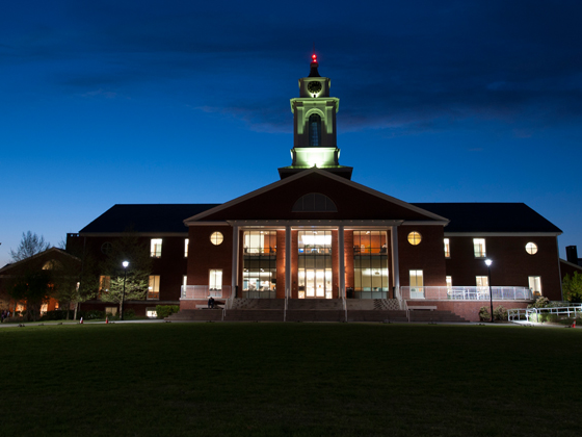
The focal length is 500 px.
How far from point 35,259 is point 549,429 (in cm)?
4533

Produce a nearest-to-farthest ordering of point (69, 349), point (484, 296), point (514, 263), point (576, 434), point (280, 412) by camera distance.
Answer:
point (576, 434) → point (280, 412) → point (69, 349) → point (484, 296) → point (514, 263)

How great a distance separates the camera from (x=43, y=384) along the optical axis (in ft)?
30.0

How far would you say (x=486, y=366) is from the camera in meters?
10.7

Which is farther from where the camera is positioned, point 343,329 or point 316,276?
point 316,276

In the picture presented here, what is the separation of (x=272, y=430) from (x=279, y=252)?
109ft

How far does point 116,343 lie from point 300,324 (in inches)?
393

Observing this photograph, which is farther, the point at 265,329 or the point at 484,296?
the point at 484,296

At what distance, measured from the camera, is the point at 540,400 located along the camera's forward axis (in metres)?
7.73

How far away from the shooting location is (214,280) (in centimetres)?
3922

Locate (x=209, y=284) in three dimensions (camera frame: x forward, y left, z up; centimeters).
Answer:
(3918, 635, -516)

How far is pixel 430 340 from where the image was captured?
1556cm

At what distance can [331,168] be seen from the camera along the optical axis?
156ft

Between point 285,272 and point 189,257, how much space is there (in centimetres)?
783

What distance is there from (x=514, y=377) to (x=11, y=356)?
38.4ft

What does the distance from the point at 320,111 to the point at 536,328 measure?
1304 inches

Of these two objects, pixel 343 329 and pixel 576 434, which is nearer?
pixel 576 434

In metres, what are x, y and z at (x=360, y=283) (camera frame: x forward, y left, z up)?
(38.93, -5.45, -5.11)

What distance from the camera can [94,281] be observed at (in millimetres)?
41943

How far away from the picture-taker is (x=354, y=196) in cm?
3854

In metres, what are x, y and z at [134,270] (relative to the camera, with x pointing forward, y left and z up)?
(41.58, 12.86, -4.24)

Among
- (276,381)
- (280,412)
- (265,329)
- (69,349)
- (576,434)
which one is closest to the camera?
(576,434)

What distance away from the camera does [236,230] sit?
125 feet
